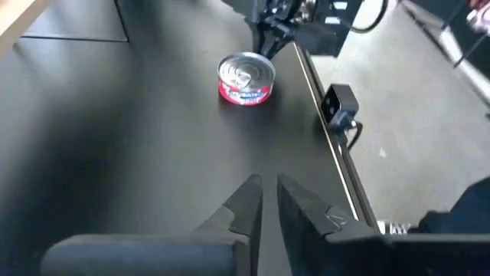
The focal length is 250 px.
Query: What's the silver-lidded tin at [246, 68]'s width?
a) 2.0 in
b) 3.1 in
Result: b) 3.1 in
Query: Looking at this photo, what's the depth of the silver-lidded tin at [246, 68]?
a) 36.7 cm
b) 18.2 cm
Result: a) 36.7 cm
